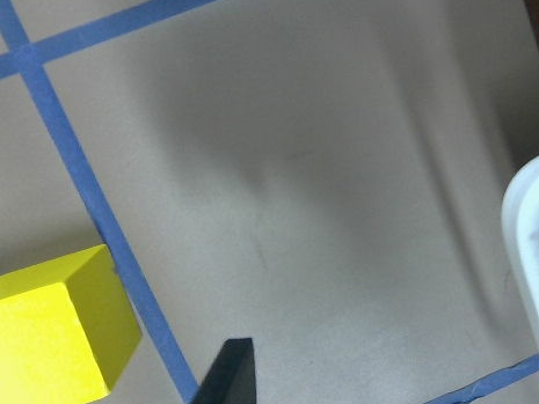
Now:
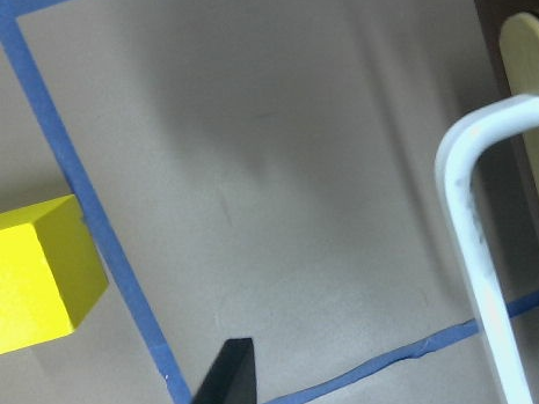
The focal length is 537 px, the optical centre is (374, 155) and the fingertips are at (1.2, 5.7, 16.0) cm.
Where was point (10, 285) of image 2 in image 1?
[42, 349]
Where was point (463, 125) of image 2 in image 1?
[533, 172]
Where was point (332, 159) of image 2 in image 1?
[369, 197]
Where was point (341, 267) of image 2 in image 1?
[382, 311]
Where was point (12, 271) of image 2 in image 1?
[44, 333]
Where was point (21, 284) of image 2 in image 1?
[54, 346]
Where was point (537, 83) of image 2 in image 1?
out of view
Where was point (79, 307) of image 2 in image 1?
[113, 365]
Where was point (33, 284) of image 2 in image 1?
[66, 345]
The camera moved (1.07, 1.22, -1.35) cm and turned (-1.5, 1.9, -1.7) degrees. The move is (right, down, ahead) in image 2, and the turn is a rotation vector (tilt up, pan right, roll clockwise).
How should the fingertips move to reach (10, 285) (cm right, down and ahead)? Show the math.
Match in image 1: (42, 349)
Lens distortion: small
With the camera's turn undone = (42, 349) rotated by (1.5, -1.9, 1.7) degrees = (14, 327)
Disparity in y = 327 − 285 = 42 px
Pixels from centre = 327 − 155 = 172 px
Depth = (focal length × move down − pixels from centre × move ahead) ÷ disparity = (537 × 1.22 − 172 × (-1.35)) ÷ 42 = (655.14 − (-232.2)) ÷ 42 = 887.34 ÷ 42 = 21.1 cm
Right of the camera = (x − centre x) × depth ÷ focal length = (10 − 374) × 21.1 ÷ 537 = -14.3 cm
Down from the camera = (y − centre y) × depth ÷ focal length = (285 − 155) × 21.1 ÷ 537 = 5.1 cm
From the fingertips = (right, down, depth) − fingertips = (-14.3, 5.1, 21.1) − (1.2, 5.7, 16.0) = (-15.5, -0.6, 5.1) cm
Would closing now pinch that exact spot? no
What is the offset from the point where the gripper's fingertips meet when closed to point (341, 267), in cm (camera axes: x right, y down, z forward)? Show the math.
Match in image 1: (382, 311)
Lens distortion: small
With the camera's turn undone = (382, 311) rotated by (1.5, -1.9, 1.7) degrees = (360, 296)
Disparity in y = 296 − 267 = 29 px
Pixels from centre = 296 − 155 = 141 px
Depth = (focal length × move down − pixels from centre × move ahead) ÷ disparity = (537 × 1.22 − 141 × (-1.35)) ÷ 29 = (655.14 − (-190.35)) ÷ 29 = 845.49 ÷ 29 = 29.2 cm
Right of the camera = (x − centre x) × depth ÷ focal length = (341 − 374) × 29.2 ÷ 537 = -1.8 cm
Down from the camera = (y − centre y) × depth ÷ focal length = (267 − 155) × 29.2 ÷ 537 = 6.1 cm
From the fingertips = (right, down, depth) − fingertips = (-1.8, 6.1, 29.2) − (1.2, 5.7, 16.0) = (-3.0, 0.4, 13.2) cm
Would closing now pinch that exact spot? no
